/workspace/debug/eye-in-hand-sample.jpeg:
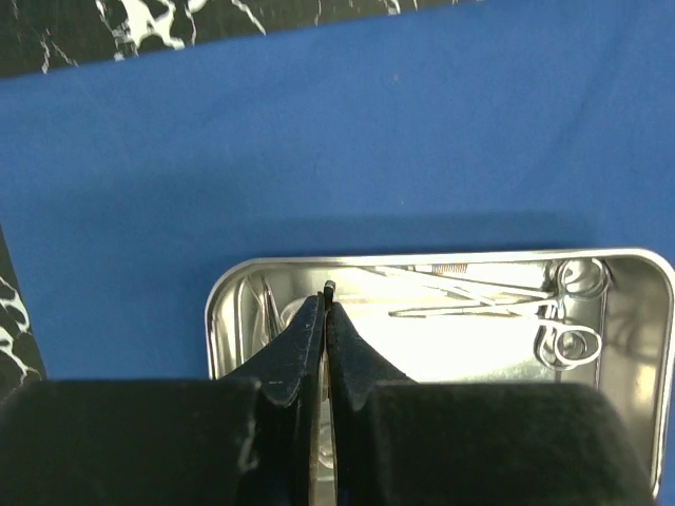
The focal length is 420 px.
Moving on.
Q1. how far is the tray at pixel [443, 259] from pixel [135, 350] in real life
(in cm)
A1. I'd say 18.2 cm.

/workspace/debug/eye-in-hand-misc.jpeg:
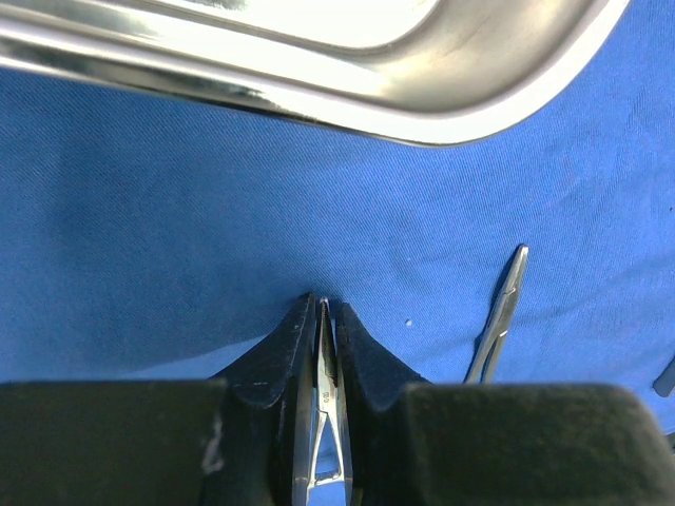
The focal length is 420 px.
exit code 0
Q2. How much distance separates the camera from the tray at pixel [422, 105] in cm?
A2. Around 6.7 cm.

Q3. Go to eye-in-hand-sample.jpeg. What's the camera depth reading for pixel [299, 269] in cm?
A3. The depth is 23.6 cm.

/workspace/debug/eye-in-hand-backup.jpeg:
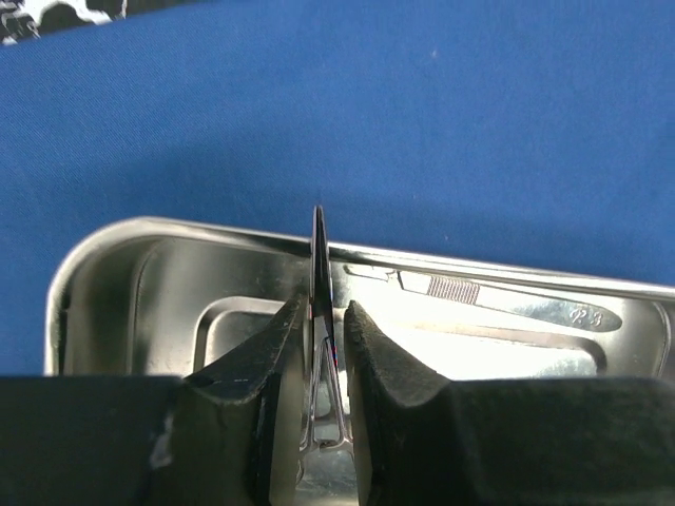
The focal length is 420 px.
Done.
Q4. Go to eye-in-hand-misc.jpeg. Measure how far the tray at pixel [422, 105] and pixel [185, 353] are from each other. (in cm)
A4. Straight line: 11.1 cm.

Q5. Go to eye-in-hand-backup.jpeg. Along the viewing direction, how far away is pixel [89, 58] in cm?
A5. Somewhere near 14.4 cm.

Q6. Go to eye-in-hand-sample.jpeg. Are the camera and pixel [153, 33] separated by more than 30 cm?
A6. no

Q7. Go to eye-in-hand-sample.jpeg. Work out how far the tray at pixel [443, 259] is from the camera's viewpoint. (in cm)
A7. About 20.4 cm from the camera.

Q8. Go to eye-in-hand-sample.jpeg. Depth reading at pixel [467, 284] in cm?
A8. Looks like 24.5 cm.

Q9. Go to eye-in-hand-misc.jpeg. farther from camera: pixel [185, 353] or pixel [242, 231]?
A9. Pixel [185, 353], it's more distant.

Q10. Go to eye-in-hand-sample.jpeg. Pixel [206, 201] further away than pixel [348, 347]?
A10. yes

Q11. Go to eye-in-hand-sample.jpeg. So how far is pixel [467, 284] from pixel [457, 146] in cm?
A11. Looks like 8.0 cm.

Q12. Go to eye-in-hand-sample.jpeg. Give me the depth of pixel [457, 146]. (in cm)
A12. It's 23.3 cm away.

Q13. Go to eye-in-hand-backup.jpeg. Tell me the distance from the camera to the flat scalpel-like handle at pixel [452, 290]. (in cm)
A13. Looks like 16.6 cm.

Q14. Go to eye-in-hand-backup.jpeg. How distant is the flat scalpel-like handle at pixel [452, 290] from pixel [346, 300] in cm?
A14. 4.3 cm

